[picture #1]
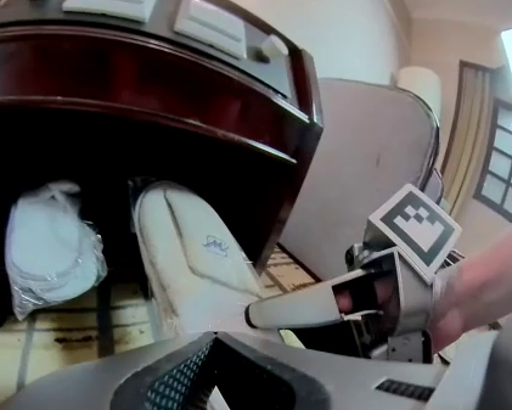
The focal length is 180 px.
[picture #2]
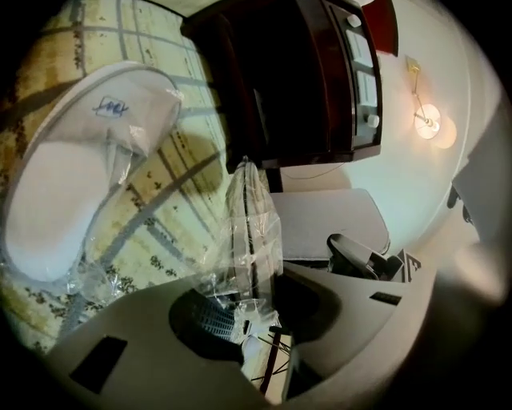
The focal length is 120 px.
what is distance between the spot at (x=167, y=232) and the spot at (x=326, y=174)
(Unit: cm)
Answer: Around 97.6 centimetres
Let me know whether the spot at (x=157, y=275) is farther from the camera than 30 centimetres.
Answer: No
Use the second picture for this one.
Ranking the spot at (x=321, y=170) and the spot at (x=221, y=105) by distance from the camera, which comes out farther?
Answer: The spot at (x=321, y=170)
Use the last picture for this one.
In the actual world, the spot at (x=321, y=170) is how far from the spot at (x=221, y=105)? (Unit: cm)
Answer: Around 76.8 centimetres
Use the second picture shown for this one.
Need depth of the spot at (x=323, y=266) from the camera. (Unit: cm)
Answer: Around 39.3 centimetres
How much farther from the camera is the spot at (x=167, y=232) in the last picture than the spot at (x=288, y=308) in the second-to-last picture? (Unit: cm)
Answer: 5.0 centimetres
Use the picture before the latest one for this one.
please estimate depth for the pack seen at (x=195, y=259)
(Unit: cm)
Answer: Around 16.5 centimetres
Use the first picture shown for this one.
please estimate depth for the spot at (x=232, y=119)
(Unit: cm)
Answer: Around 20.8 centimetres
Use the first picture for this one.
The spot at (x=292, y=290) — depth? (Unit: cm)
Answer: Around 49.8 centimetres
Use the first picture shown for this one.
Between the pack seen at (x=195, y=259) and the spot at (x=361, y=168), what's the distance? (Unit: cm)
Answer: Around 55.3 centimetres
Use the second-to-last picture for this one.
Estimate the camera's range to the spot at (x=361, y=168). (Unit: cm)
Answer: Around 54.0 centimetres
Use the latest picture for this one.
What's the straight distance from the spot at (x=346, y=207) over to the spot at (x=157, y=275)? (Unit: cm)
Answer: Around 76.8 centimetres
